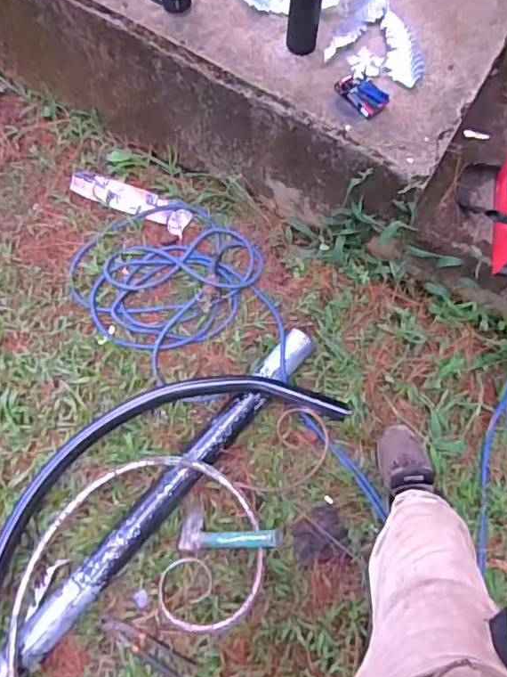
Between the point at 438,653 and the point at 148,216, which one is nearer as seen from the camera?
the point at 438,653

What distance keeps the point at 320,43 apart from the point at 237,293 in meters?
0.611

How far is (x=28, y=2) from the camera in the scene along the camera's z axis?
1.242m

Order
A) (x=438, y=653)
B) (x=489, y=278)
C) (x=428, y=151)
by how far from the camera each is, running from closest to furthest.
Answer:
1. (x=438, y=653)
2. (x=428, y=151)
3. (x=489, y=278)

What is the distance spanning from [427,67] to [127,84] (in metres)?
0.696

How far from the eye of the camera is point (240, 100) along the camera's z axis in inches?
45.39

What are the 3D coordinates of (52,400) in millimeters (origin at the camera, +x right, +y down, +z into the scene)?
(-478, 145, 1363)

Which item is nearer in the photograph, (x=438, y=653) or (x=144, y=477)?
(x=438, y=653)

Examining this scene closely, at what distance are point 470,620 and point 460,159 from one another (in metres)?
0.986

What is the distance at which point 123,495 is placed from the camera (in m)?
1.293

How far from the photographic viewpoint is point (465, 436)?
132.2 centimetres

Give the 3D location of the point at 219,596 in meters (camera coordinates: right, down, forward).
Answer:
(-0.072, 0.551, 1.235)

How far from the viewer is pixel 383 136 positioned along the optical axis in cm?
109.9

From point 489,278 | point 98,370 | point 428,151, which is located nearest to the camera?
point 428,151

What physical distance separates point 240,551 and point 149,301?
2.082ft

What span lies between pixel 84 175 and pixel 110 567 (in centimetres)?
97.4

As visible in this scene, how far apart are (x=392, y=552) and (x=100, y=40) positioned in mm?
1195

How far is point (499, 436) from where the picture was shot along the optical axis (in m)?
1.311

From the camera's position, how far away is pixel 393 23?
3.787ft

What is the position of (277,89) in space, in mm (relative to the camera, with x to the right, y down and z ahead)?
(51, -516, 1131)

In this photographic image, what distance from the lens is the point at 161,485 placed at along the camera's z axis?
1.268 metres

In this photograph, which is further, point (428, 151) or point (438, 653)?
point (428, 151)

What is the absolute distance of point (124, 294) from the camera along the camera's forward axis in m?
1.439
